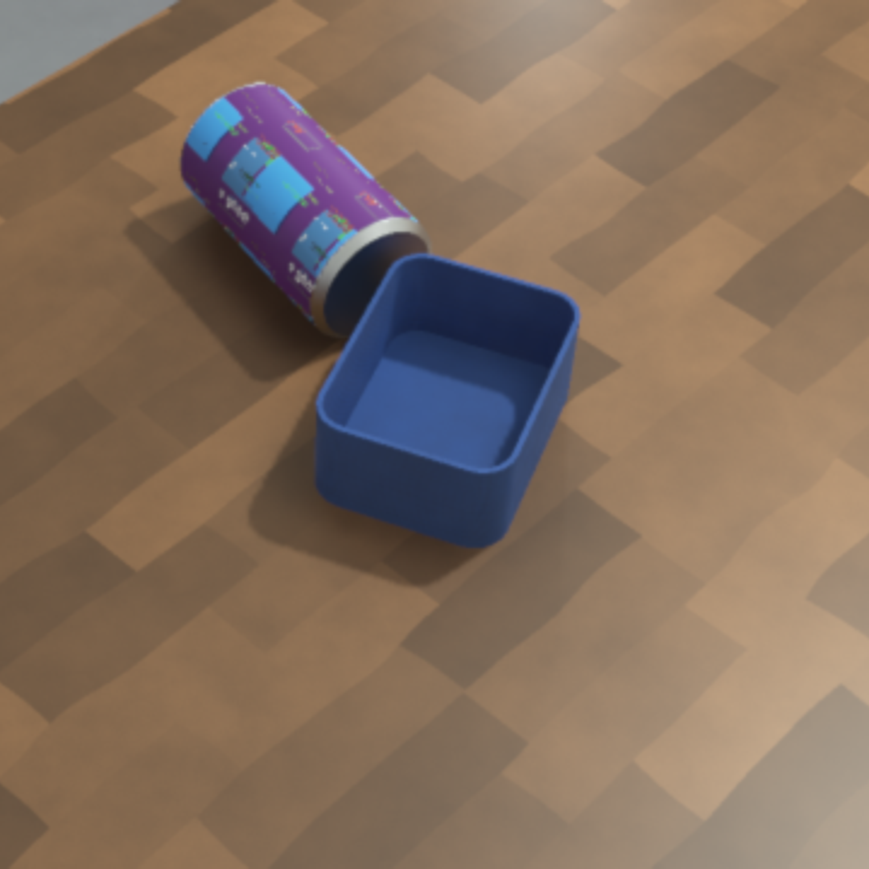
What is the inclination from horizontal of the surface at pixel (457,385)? 0°
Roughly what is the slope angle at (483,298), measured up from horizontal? 90°
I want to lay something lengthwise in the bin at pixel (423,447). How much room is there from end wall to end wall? 0.11 m
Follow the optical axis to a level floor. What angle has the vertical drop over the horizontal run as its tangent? 48°
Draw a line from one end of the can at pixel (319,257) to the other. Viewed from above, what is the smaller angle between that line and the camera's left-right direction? 54°
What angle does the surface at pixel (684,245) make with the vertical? 90°
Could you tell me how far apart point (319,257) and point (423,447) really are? 0.10 m
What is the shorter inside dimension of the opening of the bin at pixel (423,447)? 0.08 m
